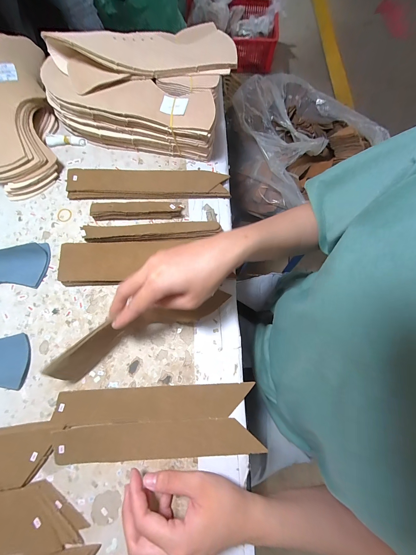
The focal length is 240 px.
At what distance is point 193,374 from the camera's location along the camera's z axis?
30.7cm

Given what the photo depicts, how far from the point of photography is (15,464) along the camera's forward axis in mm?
271

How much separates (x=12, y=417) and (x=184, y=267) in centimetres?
28.8

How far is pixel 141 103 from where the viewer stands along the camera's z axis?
0.334 m

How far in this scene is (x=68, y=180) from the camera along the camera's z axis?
14.47 inches

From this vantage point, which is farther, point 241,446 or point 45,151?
point 45,151

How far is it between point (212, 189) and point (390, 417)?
1.071ft

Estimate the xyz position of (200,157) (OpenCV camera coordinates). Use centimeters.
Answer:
(-1.2, -19.3, 38.9)

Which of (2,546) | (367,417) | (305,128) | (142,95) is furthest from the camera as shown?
(305,128)

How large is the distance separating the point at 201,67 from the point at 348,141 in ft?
1.285

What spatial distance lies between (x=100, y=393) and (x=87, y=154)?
36.8 cm

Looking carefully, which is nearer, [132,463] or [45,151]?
[132,463]

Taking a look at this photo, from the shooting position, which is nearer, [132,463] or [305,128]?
[132,463]

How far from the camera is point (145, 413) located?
0.295m

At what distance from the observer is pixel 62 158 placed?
0.399m

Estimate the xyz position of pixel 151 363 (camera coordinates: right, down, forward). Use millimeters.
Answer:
(-74, 111, 312)

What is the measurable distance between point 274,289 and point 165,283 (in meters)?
0.311

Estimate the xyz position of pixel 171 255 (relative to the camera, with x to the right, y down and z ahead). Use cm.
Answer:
(-3.6, -2.2, 24.1)

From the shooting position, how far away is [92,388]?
0.991 ft

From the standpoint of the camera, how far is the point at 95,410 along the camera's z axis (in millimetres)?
294

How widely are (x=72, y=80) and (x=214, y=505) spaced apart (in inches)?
21.89

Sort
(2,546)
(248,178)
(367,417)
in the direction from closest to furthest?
(367,417)
(2,546)
(248,178)

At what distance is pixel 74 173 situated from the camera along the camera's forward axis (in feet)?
1.217
